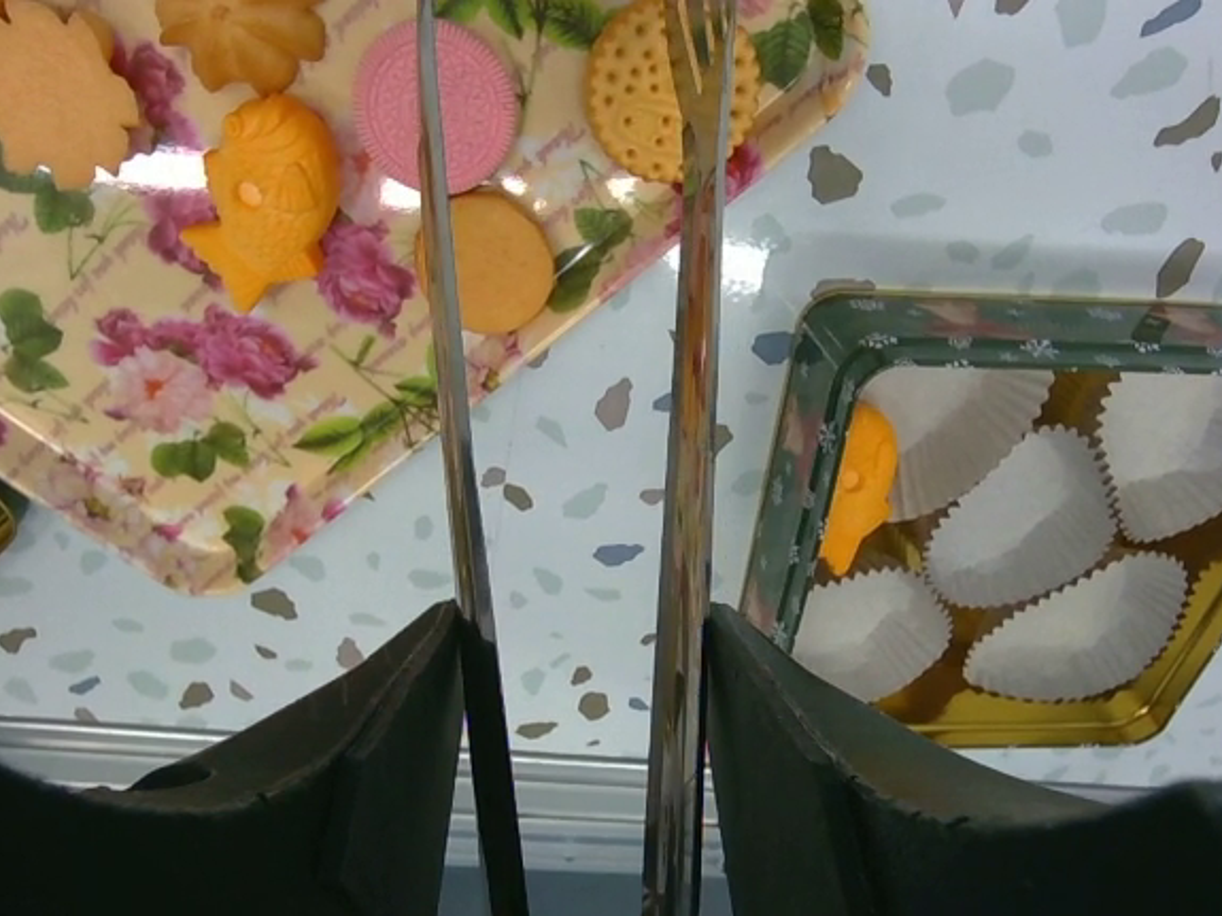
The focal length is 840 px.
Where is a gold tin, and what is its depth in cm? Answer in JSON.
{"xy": [859, 334], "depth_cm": 24.6}
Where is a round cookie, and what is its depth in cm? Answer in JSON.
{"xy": [477, 90], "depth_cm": 22.3}
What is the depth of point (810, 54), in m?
0.23
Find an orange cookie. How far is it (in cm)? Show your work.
Position in the image: (504, 264)
Opposite edges: (497, 194), (511, 329)
Size in the image = sqrt((511 - 497)**2 + (329 - 194)**2) = 136 px
Actual size ~ 4.0 cm
Distance from the camera = focal length * actual size / size in the image = 840 * 4.0 / 136 = 24.7 cm
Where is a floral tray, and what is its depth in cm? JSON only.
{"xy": [71, 349], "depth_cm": 26.6}
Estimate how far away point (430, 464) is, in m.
0.30
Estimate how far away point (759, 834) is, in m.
0.10
